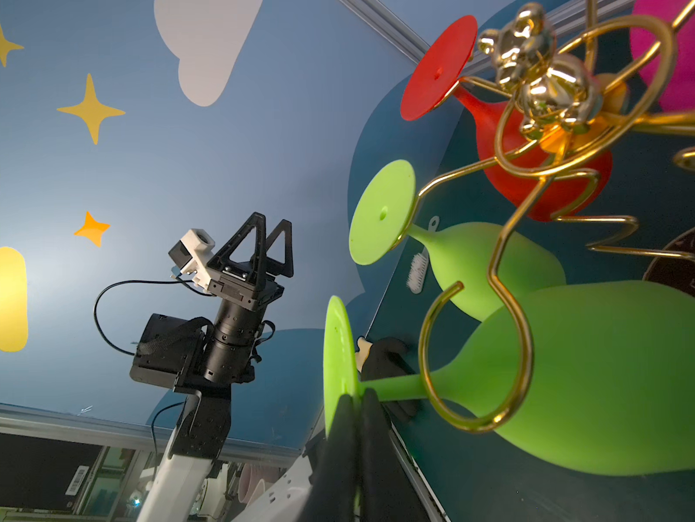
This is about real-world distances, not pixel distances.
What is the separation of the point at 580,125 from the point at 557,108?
1.1 cm

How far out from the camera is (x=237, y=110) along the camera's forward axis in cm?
60.5

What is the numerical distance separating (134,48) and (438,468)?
2.799ft

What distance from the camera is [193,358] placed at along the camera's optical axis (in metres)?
0.367

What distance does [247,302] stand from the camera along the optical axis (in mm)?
344

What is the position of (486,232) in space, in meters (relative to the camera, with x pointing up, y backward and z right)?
(0.022, -0.229, 0.110)

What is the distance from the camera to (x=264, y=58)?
59.6 centimetres

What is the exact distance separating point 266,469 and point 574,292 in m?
1.011

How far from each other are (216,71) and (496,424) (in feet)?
2.311

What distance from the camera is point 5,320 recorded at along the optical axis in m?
0.571

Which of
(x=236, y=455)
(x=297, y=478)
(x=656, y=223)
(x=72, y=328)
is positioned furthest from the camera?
(x=236, y=455)

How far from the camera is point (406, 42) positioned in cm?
65.7

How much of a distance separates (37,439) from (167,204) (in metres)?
0.588

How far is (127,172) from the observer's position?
0.573m

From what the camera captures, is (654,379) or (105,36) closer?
(654,379)

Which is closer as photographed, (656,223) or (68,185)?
(656,223)

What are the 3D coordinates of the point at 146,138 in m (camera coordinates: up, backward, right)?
(0.228, -0.567, -0.397)

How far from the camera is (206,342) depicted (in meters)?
0.382

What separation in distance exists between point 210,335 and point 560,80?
40.4 cm

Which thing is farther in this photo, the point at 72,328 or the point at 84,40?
the point at 72,328

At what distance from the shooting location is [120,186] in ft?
1.885

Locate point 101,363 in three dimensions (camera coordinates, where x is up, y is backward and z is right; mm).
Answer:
(-202, -646, -522)

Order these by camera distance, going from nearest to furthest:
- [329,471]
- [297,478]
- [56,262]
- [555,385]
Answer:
[329,471], [555,385], [297,478], [56,262]
